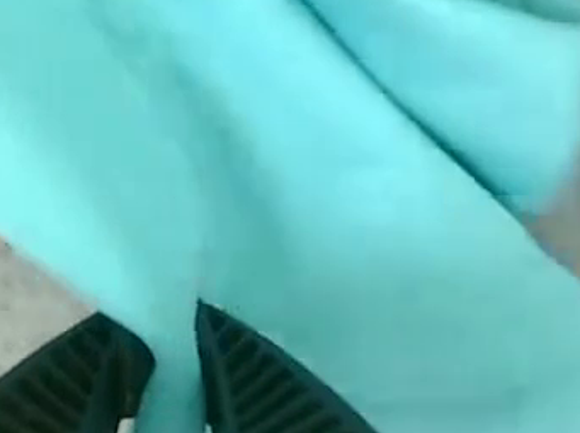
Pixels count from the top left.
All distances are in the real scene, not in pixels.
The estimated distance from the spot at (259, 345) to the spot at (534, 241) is 6.1 centimetres.
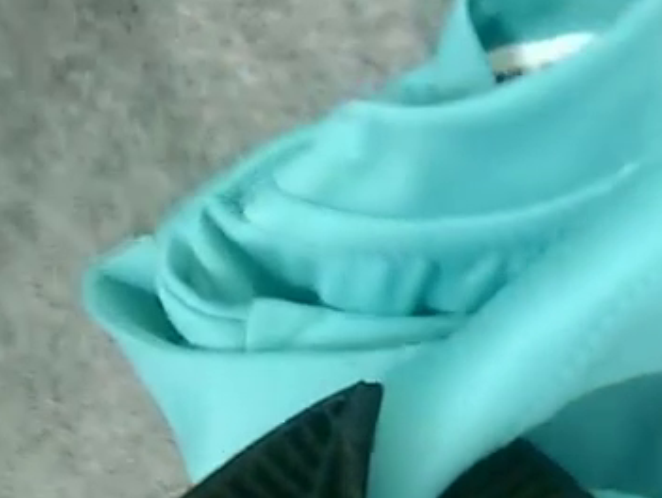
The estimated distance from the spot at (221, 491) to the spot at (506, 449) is 3.9 centimetres.
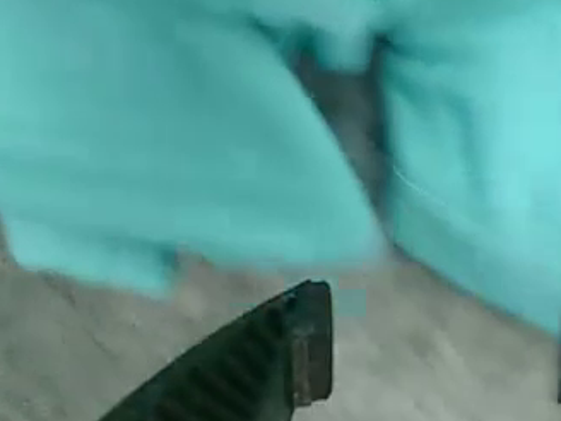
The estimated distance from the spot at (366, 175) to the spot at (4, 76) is 7.2 centimetres.
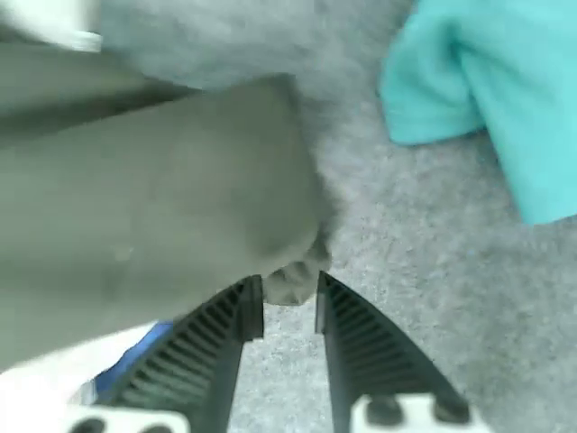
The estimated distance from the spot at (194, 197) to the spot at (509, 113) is 12.6 centimetres.
